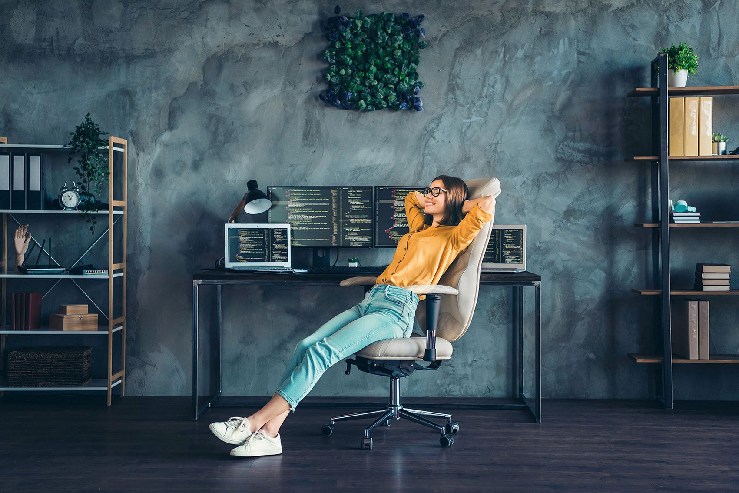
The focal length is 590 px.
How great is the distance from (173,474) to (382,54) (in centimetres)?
266

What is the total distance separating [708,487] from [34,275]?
3636mm

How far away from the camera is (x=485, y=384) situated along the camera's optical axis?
376 cm

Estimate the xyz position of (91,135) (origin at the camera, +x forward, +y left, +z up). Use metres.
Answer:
(3.49, 1.66, 0.66)

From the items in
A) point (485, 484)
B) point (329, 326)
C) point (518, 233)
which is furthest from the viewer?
point (518, 233)

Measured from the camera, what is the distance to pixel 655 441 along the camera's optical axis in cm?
288

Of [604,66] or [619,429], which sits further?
[604,66]

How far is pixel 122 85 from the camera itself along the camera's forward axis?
12.4ft

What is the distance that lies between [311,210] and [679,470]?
232 centimetres

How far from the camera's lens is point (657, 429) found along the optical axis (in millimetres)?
3084

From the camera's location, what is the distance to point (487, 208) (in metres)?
2.72

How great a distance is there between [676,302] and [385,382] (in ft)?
6.15

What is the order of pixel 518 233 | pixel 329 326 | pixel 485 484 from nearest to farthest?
pixel 485 484, pixel 329 326, pixel 518 233

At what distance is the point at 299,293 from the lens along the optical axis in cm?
379

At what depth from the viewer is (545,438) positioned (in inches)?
116

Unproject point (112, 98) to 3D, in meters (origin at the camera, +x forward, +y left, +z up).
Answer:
(3.79, 1.66, 0.95)

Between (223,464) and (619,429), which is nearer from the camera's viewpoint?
(223,464)

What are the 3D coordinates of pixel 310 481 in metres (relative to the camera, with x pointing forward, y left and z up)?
(2.38, 0.24, -0.95)

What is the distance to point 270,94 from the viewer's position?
3775 mm

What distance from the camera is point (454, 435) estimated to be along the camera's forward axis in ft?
9.77

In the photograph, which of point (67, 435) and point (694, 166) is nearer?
point (67, 435)

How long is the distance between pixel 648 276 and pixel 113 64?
3.70 meters

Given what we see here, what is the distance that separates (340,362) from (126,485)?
164 centimetres
